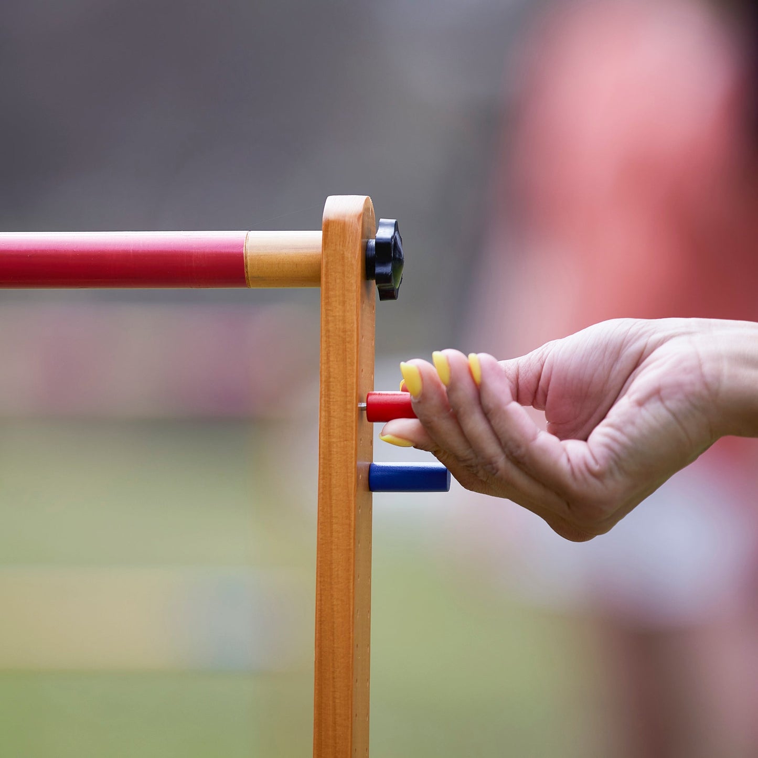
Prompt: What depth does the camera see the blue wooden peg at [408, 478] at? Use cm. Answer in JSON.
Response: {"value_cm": 43.4}

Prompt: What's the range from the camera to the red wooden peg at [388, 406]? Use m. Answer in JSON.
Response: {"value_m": 0.409}

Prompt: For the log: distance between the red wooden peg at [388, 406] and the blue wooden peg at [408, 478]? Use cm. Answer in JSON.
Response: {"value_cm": 4.2}

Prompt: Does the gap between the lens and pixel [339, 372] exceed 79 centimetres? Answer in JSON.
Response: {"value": false}

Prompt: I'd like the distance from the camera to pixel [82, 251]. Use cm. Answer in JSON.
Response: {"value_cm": 44.1}

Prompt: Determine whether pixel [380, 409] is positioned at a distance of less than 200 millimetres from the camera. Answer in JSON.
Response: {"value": false}

